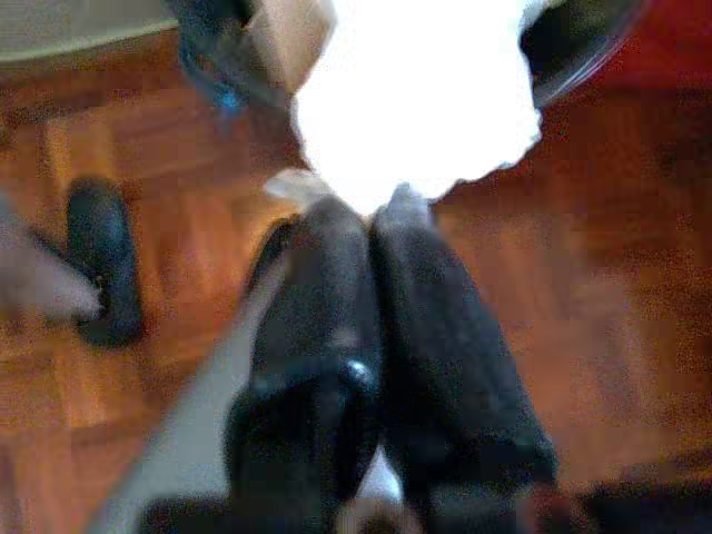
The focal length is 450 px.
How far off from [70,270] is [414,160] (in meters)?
0.517

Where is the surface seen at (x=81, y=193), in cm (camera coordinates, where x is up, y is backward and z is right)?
(8.8, -55.8, -33.9)

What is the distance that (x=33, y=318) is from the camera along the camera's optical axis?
570 mm

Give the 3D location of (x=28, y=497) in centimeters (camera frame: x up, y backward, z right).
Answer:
(-29.1, -55.4, -40.0)

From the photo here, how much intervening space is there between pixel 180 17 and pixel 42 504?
595 mm

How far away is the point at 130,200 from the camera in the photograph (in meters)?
0.573

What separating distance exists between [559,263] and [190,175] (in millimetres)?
482

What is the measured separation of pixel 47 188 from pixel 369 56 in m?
0.632

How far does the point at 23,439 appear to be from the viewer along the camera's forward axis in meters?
0.564

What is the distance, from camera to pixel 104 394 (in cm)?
55.8

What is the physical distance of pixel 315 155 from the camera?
85mm

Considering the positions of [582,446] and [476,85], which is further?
[582,446]

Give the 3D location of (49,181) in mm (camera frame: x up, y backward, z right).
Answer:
(105, -576, -391)

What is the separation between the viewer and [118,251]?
55.6 centimetres

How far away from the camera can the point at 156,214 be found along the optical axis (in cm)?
57.2

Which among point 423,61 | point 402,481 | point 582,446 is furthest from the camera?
point 582,446

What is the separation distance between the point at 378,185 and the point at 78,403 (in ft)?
2.021

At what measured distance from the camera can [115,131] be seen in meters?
0.572

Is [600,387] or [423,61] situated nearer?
[423,61]

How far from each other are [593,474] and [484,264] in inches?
11.59

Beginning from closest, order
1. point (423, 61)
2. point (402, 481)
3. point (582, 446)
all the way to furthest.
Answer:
1. point (402, 481)
2. point (423, 61)
3. point (582, 446)

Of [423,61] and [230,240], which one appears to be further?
[230,240]

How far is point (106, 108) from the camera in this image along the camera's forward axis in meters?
0.571
